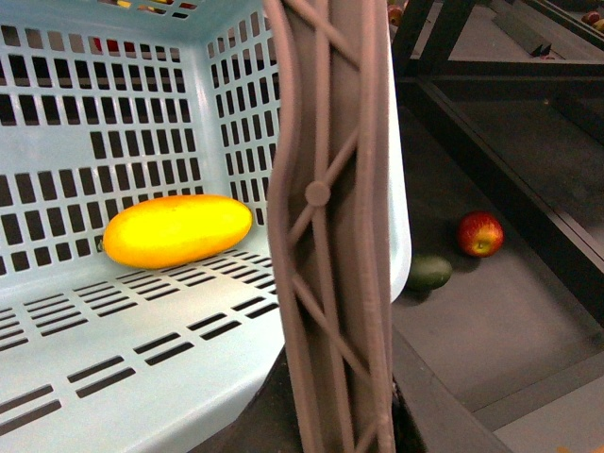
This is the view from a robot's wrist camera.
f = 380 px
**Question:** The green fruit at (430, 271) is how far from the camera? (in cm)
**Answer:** Roughly 60.1 centimeters.

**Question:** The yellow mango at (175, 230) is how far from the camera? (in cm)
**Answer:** Roughly 29.8 centimeters.

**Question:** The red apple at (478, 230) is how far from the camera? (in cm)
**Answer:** Roughly 67.5 centimeters.

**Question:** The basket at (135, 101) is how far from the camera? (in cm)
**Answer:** Roughly 34.2 centimeters.

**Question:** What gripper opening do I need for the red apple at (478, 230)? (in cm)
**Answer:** Roughly 8.0 centimeters.

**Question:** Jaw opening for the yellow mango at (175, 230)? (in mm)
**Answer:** Roughly 56 millimeters.

